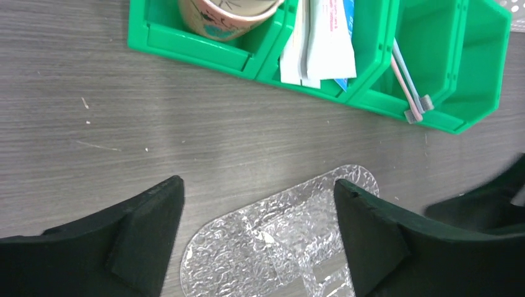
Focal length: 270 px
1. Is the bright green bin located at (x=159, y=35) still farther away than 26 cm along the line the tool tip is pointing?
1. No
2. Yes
1
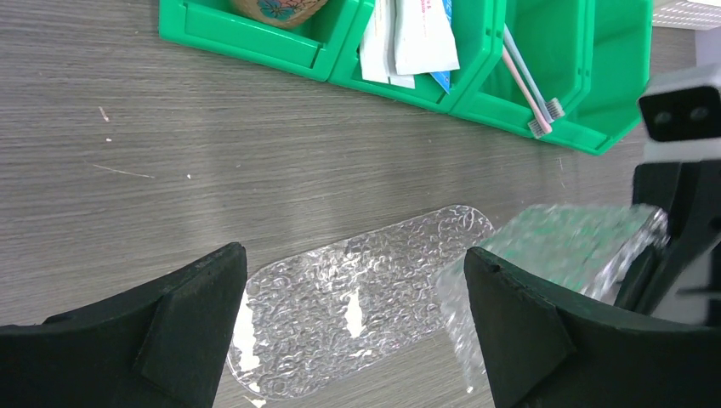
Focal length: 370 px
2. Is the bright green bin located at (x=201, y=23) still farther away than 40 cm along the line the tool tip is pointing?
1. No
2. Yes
1
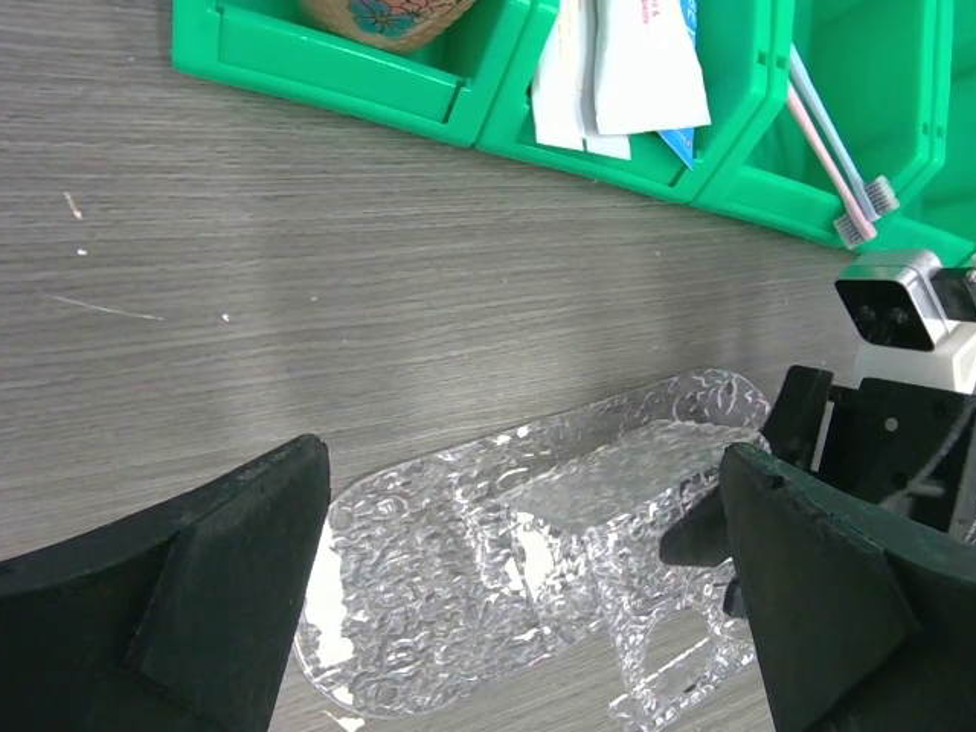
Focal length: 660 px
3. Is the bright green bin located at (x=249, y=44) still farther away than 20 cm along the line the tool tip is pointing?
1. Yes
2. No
2
